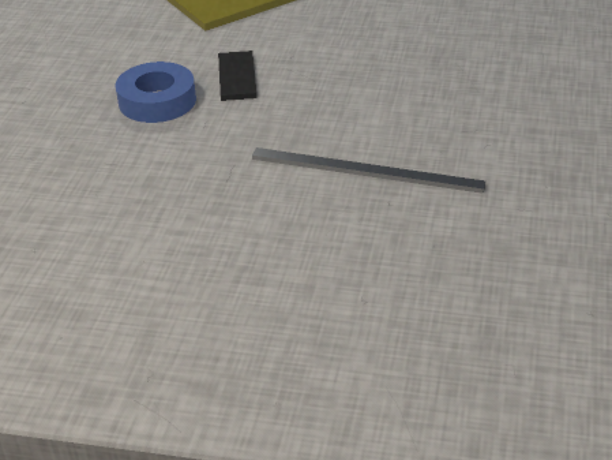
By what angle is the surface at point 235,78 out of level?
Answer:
0°.
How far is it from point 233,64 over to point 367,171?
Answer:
192 mm.
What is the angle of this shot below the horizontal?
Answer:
40°.
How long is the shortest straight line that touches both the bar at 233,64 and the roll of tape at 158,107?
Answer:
20 mm.
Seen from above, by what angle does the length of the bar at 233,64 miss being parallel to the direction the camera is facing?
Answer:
3°.
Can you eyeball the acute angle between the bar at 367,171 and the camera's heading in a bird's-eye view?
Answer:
71°.
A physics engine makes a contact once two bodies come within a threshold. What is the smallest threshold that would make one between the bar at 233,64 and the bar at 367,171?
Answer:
77 mm.
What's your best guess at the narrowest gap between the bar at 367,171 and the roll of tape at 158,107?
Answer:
82 mm.
